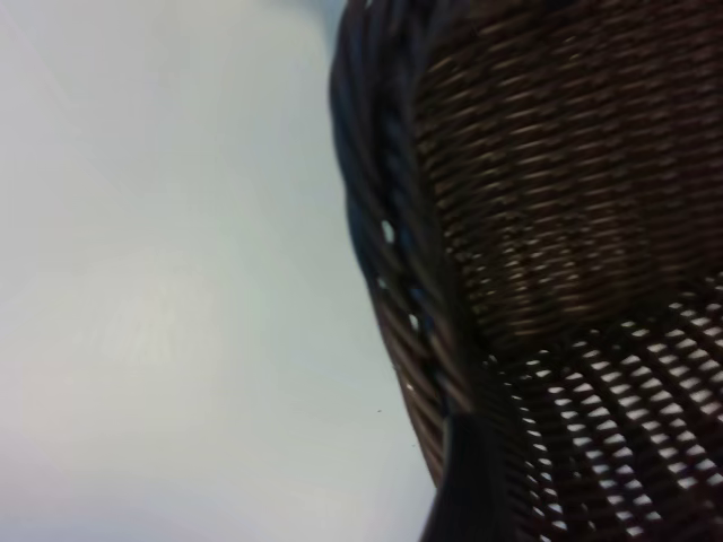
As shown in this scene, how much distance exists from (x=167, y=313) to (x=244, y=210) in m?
0.054

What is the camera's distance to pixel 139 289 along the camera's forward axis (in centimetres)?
23.1

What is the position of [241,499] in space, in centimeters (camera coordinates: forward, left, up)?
(28.1, 6.1, -11.7)

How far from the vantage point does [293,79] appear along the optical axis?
20.9 cm

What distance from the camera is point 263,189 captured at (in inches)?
8.76

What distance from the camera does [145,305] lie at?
0.234m

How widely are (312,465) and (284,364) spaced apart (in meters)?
0.060

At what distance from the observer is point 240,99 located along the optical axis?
0.684 feet

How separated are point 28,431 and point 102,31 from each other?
0.554 feet

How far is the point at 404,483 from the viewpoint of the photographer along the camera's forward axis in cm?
29.4

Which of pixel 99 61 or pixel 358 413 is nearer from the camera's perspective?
pixel 99 61

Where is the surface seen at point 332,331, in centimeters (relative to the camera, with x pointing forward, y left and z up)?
(25.2, 1.6, -3.3)

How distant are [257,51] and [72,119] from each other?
68mm

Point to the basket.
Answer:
(542, 203)

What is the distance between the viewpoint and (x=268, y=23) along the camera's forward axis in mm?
201

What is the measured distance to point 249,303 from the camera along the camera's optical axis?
24.1 cm

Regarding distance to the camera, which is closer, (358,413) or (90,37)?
(90,37)
